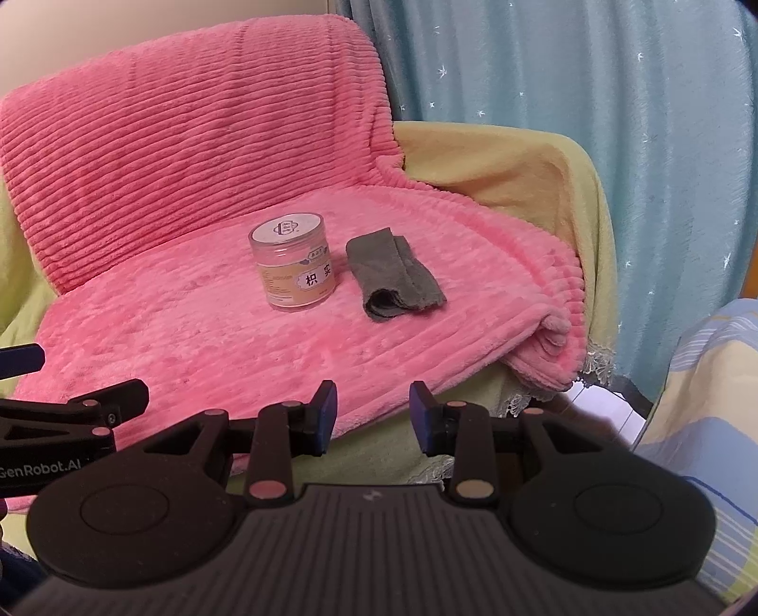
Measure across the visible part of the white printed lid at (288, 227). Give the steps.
Real span ≈ 8.0 cm
Opposite edges: (251, 239), (321, 217)
Span in the image = √((321 - 251)² + (239 - 217)²) = 73 px
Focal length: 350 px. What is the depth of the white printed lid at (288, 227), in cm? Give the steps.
Distance from the camera = focal length × real span / span in the image = 350 × 8.0 / 73 = 38.4 cm
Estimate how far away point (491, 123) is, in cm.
68.1
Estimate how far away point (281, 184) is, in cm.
70.8
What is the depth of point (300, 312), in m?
0.37
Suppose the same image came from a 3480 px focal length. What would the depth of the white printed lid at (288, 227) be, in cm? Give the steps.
Distance from the camera = focal length × real span / span in the image = 3480 × 8.0 / 73 = 381.4 cm
